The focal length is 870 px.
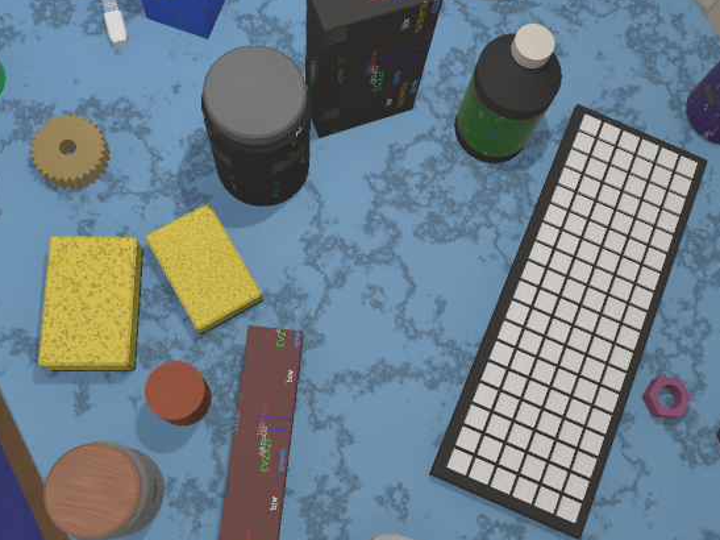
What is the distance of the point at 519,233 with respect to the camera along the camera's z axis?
763 mm

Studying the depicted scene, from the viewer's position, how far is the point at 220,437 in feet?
2.303

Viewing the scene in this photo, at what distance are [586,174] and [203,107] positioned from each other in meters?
0.341

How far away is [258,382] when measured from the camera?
0.675 m

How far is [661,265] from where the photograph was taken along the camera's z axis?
0.746 m

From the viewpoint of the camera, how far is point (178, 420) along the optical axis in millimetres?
661

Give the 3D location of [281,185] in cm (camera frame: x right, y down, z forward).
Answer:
(-6.4, -6.9, 70.9)

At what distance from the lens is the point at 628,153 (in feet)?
2.533

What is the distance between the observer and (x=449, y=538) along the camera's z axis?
693 millimetres

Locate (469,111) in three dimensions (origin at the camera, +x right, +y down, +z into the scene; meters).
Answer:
(0.092, -0.133, 0.726)

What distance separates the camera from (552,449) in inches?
27.64

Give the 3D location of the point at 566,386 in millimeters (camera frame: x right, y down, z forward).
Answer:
(171, 96, 713)

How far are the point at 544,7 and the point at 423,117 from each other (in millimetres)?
169

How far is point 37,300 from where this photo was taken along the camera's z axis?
72.1 centimetres
